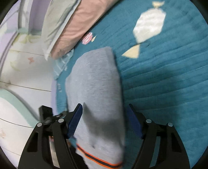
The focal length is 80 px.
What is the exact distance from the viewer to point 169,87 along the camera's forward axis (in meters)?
0.072

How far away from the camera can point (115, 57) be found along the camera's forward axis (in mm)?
156

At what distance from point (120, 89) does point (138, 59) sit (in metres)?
0.057

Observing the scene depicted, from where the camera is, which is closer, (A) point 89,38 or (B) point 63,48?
(A) point 89,38

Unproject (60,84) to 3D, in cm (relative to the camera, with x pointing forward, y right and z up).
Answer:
(62.8, -37.7, 0.6)

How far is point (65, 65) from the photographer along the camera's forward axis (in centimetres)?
56.5

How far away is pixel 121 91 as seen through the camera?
12.8 centimetres

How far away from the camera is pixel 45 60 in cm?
70.2

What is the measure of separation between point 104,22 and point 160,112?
11.50 inches

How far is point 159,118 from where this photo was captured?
76mm

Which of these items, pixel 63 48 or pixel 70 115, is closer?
pixel 70 115

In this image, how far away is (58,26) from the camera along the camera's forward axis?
26.2 centimetres

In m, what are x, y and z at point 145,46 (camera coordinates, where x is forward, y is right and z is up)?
(0.103, 0.065, 0.060)

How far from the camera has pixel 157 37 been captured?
85 mm

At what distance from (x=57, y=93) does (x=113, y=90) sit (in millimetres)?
712

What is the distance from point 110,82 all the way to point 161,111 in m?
0.085

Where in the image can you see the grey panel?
(96, 91)

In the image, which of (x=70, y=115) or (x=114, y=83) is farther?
(x=114, y=83)
